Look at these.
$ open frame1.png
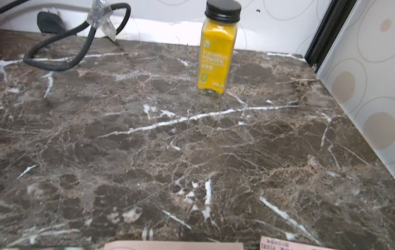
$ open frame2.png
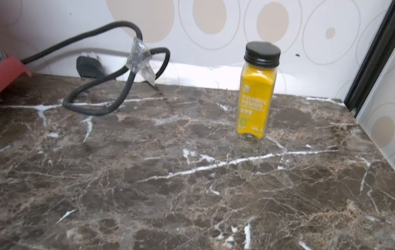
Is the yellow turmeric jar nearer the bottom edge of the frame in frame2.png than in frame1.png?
yes

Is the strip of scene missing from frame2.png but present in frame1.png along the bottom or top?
bottom

